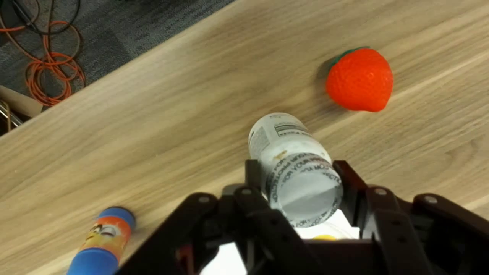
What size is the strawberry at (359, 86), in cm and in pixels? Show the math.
Real size ≈ 4.7 cm
Edges: (343, 52), (372, 112)
Size in pixels = √((372 − 343)² + (112 − 52)²) = 67 px
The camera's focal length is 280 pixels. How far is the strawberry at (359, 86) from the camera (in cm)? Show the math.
Depth = focal length × real size / size in pixels = 280 × 4.7 / 67 = 19.6 cm
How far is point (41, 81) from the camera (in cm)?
121.5
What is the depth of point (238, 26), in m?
0.204
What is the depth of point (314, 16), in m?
0.206
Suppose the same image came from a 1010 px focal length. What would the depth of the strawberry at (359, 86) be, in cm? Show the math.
Depth = focal length × real size / size in pixels = 1010 × 4.7 / 67 = 70.9 cm
